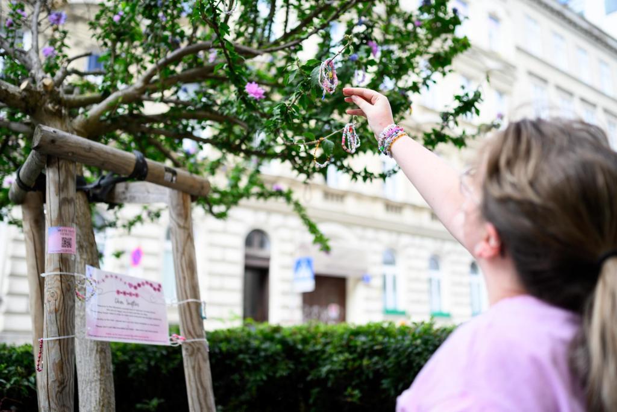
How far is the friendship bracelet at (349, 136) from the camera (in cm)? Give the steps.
Edges: (345, 125), (354, 153)
Actual size ≈ 12.1 cm
Apparent size = √((354 − 345)² + (153 − 125)²) = 29 px
Focal length ≈ 520 px
Depth = focal length × actual size ÷ apparent size = 520 × 12.1 ÷ 29 = 217.0 cm
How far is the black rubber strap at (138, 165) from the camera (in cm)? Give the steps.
Edges: (141, 152), (136, 180)
Actual size ≈ 17.4 cm
Apparent size = √((141 − 136)² + (180 − 152)²) = 28 px
Depth = focal length × actual size ÷ apparent size = 520 × 17.4 ÷ 28 = 323.1 cm
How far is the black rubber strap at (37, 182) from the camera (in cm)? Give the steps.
Edges: (15, 179), (45, 179)
Actual size ≈ 18.4 cm
Apparent size = 45 − 15 = 30 px
Depth = focal length × actual size ÷ apparent size = 520 × 18.4 ÷ 30 = 318.9 cm
